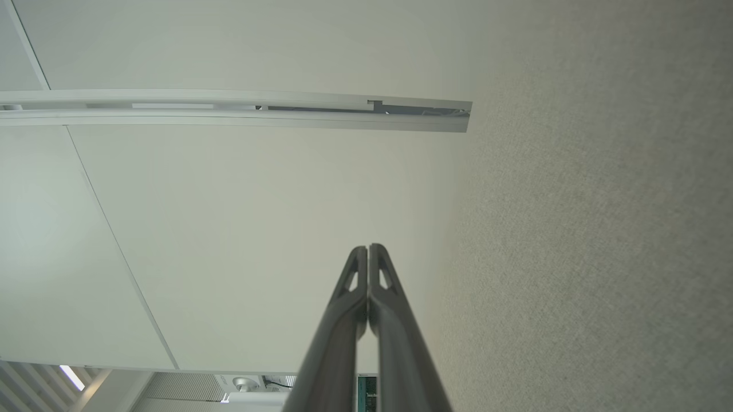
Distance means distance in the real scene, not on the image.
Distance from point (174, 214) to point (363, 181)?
Roughly 488mm.

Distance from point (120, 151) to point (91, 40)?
Roughly 227mm.

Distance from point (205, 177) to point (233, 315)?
Roughly 472mm.

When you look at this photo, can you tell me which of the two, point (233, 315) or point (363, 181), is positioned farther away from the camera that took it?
Point (233, 315) is farther.

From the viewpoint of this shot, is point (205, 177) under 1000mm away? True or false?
True.

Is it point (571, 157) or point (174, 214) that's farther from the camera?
I think point (174, 214).

